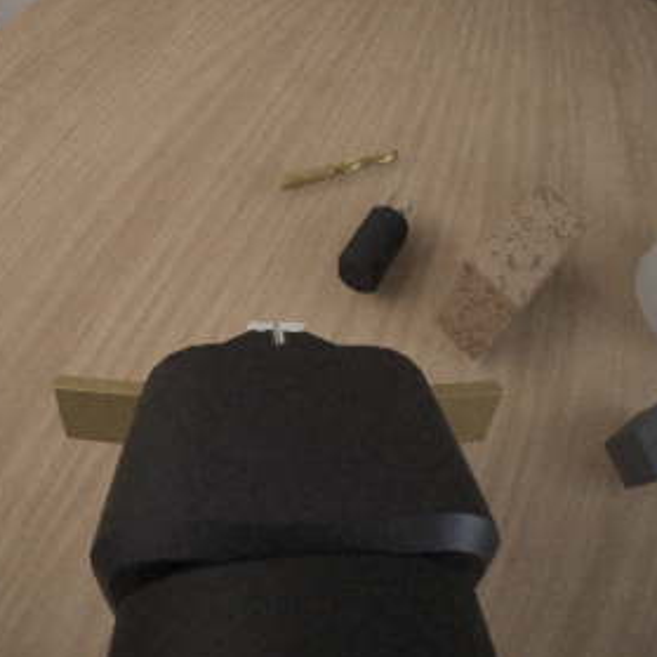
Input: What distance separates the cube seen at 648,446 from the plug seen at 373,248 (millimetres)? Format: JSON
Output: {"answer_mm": 193}
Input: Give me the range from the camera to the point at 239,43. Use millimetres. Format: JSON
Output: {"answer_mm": 389}
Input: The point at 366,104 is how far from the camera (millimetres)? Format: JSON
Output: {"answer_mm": 347}
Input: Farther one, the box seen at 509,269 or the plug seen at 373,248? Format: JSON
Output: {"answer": "plug"}
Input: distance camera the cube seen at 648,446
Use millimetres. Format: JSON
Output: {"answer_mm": 205}
